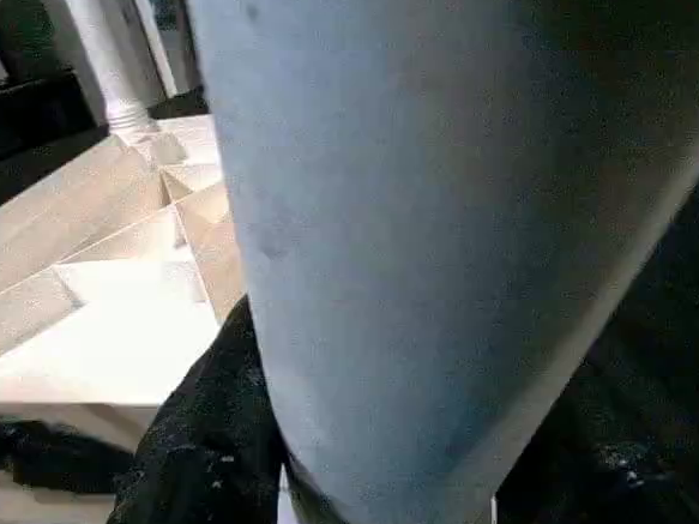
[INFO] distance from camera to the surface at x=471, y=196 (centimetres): 4.1
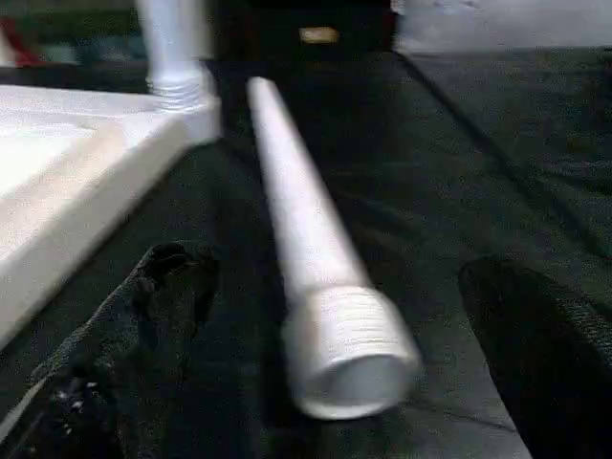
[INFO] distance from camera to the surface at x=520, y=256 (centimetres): 23.6
